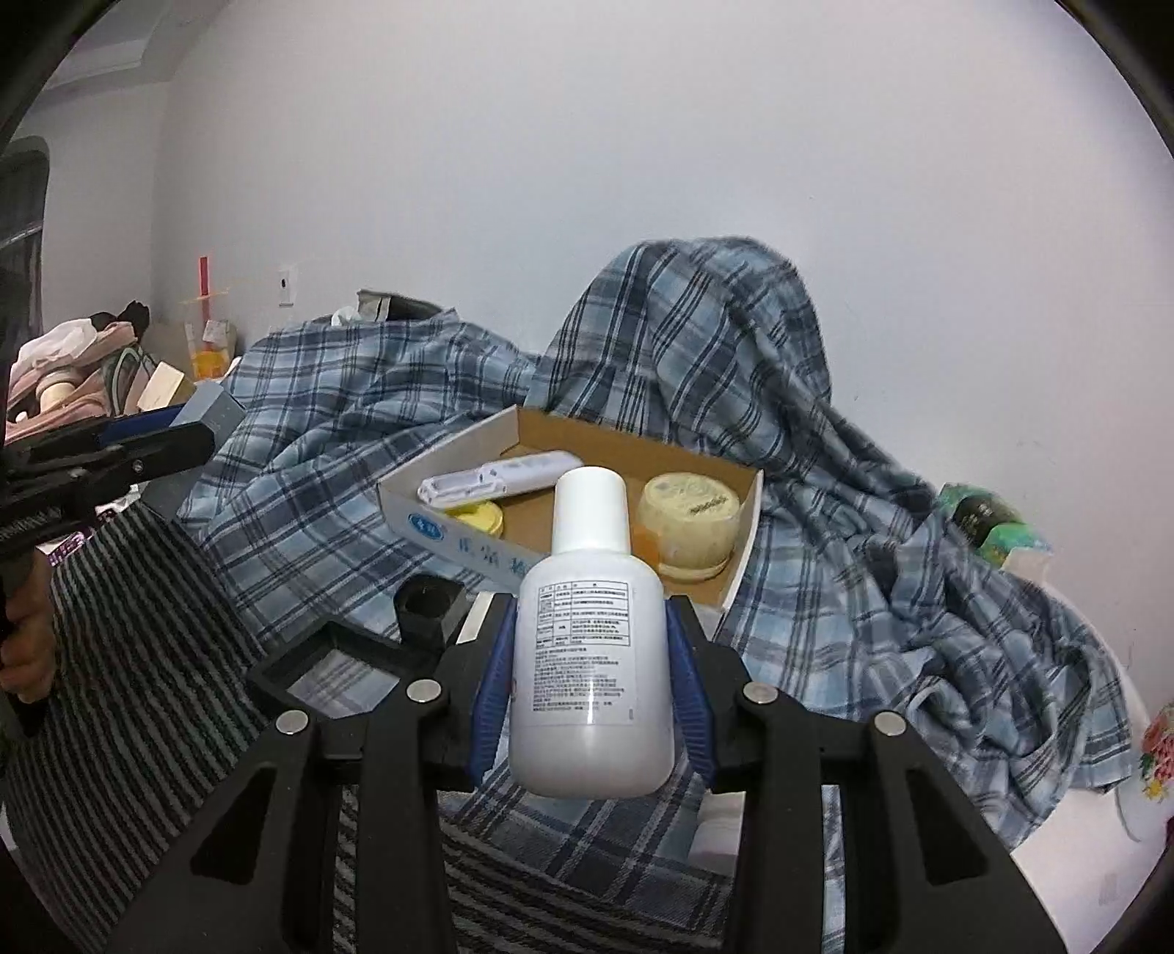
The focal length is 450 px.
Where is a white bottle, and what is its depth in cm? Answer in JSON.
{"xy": [593, 697], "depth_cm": 8.6}
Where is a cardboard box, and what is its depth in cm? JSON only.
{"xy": [515, 432], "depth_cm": 44.1}
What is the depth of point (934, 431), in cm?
41.9
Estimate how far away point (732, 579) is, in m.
0.243
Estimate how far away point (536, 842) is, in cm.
13.9
